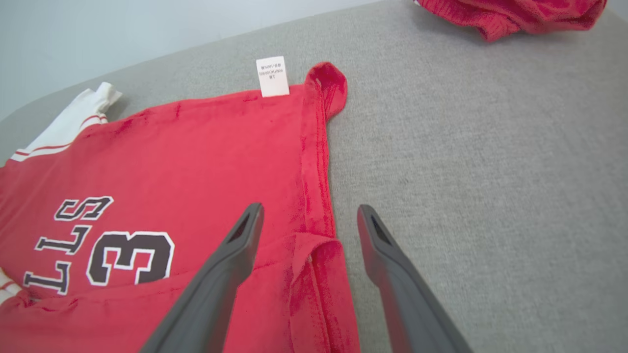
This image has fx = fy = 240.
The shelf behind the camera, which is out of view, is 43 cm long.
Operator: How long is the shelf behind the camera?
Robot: The shelf behind the camera is 43 cm long.
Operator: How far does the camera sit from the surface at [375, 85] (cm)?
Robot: around 22.1 centimeters
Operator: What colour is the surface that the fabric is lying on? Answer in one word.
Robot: Grey
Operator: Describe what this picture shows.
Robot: A red garment with dark, white-edged lettering lies partly folded on a grey surface between two dark gripper fingers, with another piece of red fabric near the top.
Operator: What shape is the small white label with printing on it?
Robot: It is roughly rectangular.
